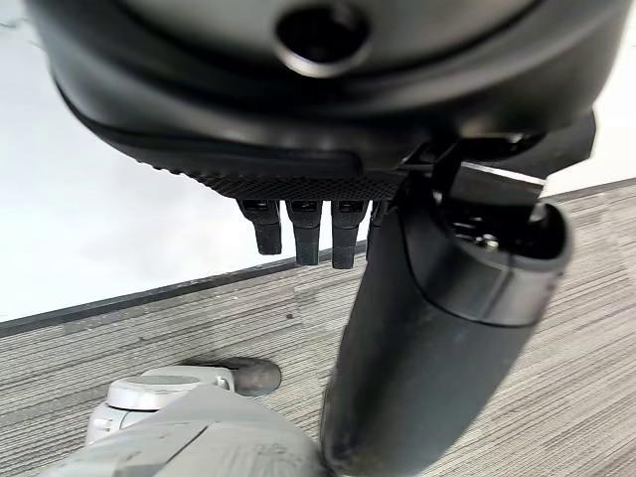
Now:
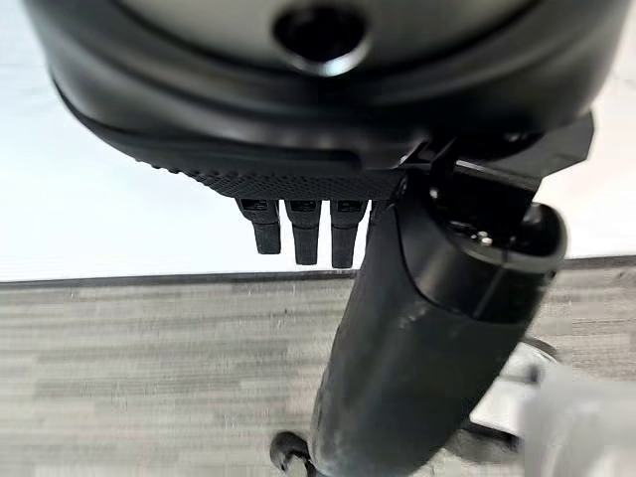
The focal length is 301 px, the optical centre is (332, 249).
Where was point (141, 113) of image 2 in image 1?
on the gripper
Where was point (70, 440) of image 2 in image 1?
out of view
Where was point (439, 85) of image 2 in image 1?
on the gripper
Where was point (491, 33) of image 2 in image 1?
on the gripper
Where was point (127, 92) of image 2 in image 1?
on the gripper
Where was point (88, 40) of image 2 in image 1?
on the gripper
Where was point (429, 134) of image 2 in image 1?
on the gripper
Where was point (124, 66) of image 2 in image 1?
on the gripper
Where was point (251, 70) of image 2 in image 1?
on the gripper
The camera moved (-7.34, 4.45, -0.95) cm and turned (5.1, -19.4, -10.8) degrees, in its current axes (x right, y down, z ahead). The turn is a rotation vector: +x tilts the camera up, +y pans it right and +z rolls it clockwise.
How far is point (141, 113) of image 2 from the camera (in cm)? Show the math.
In image 1: it moves with the camera, so can't triangulate
Depth ≈ 5.0 cm
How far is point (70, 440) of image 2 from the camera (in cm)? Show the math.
In image 1: out of view, so can't triangulate
Depth ≈ 63.6 cm
